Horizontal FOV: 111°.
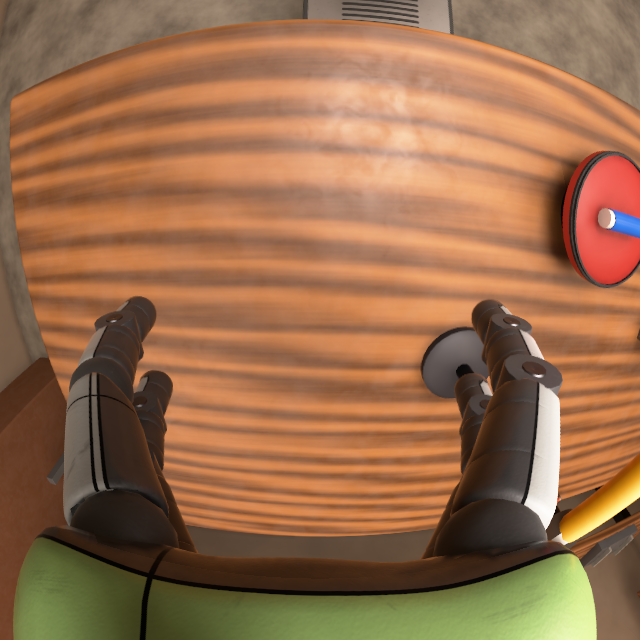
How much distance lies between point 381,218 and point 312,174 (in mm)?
91

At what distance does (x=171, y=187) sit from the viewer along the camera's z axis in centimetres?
33.4

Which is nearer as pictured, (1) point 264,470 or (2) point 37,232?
(2) point 37,232

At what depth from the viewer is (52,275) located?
14.69 inches

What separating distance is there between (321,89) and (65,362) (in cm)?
55.3

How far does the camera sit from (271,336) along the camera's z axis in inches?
16.27

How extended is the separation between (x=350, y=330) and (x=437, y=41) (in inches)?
14.69

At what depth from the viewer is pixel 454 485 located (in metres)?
0.55

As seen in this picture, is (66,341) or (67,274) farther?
(66,341)

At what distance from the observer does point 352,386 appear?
445 millimetres

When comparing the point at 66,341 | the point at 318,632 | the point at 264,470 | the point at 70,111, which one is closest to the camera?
the point at 318,632

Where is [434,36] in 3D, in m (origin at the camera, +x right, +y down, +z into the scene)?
(0.130, -0.322, 0.259)

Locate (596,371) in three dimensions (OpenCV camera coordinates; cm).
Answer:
(50.5, 9.4, 44.8)

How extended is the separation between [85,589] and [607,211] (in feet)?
1.49

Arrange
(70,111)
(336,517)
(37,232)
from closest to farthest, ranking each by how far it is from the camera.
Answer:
(70,111) → (37,232) → (336,517)

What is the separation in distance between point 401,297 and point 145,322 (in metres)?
0.33

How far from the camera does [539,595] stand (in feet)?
0.07

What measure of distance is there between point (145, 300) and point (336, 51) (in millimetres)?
333

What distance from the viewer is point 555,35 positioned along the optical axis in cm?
77.8

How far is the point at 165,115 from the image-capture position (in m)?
0.30

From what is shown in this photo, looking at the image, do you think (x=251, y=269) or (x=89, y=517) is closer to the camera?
(x=89, y=517)

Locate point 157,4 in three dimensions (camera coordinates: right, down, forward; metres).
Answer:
(-0.652, -1.266, 0.765)

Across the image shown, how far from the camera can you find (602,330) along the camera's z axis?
41.3 cm
